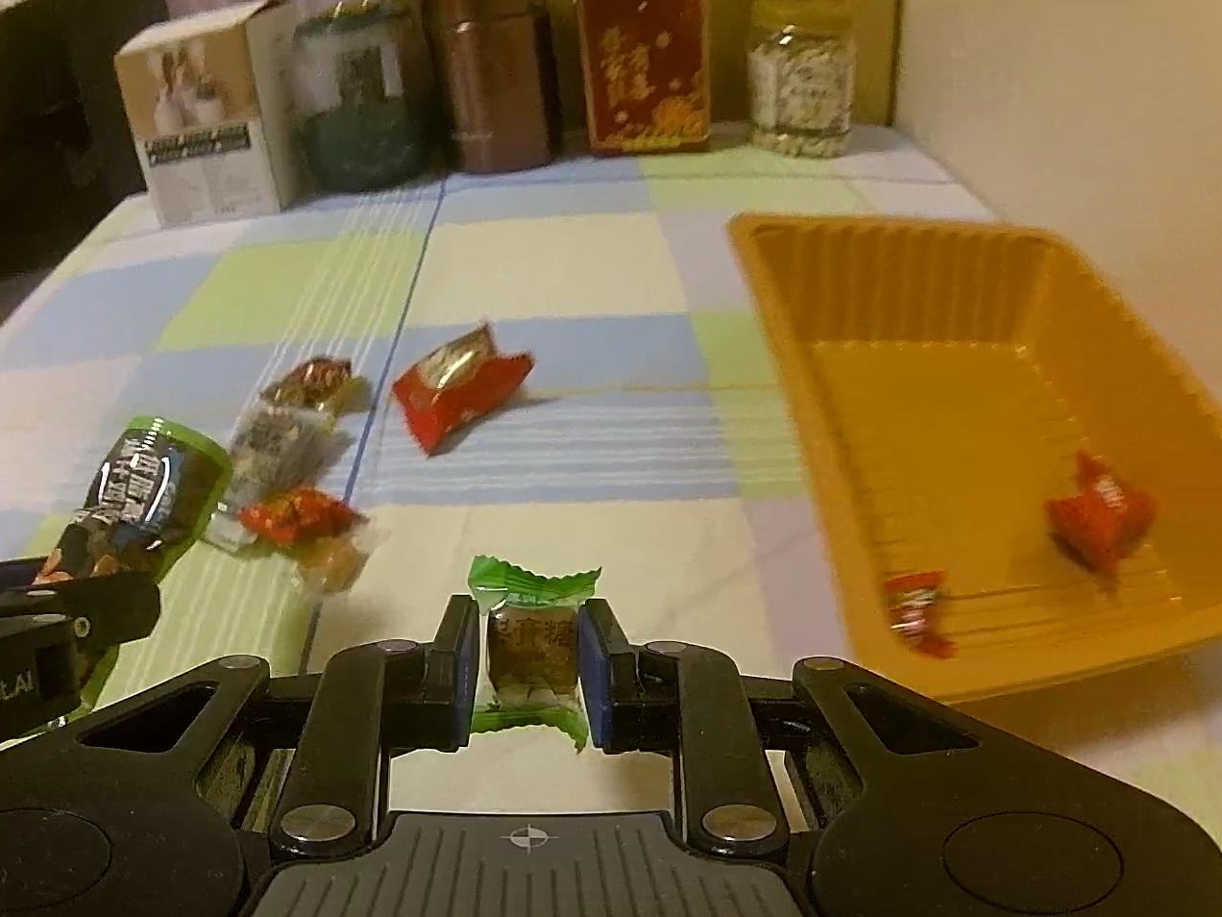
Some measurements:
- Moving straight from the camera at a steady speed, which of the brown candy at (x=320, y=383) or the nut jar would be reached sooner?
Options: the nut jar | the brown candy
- the brown candy
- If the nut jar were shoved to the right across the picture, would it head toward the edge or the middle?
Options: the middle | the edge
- the edge
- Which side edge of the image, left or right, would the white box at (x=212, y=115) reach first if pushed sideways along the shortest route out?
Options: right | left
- left
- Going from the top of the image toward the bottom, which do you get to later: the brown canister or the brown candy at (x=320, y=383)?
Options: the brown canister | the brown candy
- the brown candy
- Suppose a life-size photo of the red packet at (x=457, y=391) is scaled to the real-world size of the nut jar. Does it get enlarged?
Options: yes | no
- yes
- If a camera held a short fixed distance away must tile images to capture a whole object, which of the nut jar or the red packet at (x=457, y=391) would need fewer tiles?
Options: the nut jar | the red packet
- the red packet
